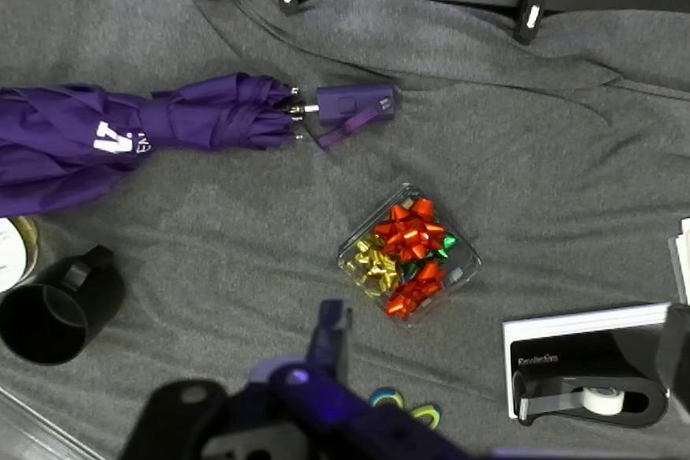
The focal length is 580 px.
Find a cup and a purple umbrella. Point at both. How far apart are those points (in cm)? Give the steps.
Cup: at (54, 311), depth ≈ 59.7 cm
Purple umbrella: at (43, 143), depth ≈ 50.4 cm
Gap in the image plane ≈ 16.1 cm
Depth gap = 59.7 - 50.4 = 9.3 cm
Total distance = sqrt(gap in the image plane^2 + depth gap^2) = sqrt(16.1^2 + 9.3^2) = 18.6 cm
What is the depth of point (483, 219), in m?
0.63
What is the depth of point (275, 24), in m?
0.55
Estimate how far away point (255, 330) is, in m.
0.66
